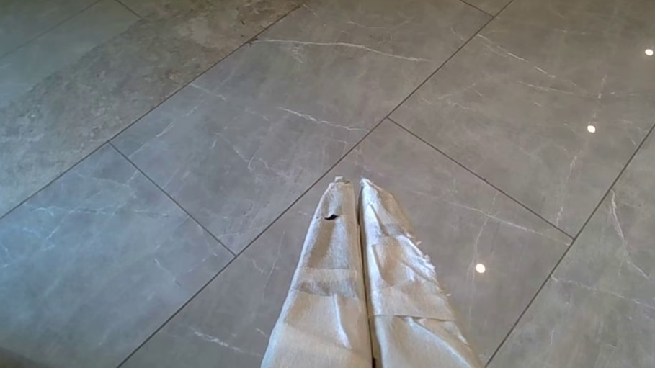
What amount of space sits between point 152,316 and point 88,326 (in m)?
0.101

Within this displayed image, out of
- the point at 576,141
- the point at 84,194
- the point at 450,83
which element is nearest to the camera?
the point at 84,194

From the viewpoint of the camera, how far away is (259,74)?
3.370ft

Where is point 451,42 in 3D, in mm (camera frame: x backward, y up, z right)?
(-1093, 317, 277)

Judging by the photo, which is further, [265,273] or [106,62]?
[106,62]

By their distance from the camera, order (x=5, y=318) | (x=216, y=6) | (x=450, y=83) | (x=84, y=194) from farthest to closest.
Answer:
(x=216, y=6)
(x=450, y=83)
(x=84, y=194)
(x=5, y=318)

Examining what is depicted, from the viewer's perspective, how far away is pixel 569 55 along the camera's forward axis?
1077mm

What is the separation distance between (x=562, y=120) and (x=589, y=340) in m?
0.451

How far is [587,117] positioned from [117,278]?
0.949 metres

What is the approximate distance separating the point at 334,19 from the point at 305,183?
47.1 cm

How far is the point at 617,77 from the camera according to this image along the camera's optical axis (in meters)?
1.042

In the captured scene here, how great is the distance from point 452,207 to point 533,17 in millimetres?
588

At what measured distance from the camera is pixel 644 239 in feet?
2.695

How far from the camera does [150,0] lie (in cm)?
117.4

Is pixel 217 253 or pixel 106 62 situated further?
pixel 106 62

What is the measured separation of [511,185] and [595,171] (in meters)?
0.168

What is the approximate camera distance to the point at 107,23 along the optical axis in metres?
1.123

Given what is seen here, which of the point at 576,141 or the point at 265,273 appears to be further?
the point at 576,141

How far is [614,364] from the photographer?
700 millimetres

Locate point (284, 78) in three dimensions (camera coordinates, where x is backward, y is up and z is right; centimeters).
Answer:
(-102.3, 22.6, -9.5)

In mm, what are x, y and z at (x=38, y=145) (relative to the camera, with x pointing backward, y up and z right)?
(-908, 75, -575)

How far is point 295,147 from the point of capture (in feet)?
3.009

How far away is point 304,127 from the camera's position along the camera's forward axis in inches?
37.24
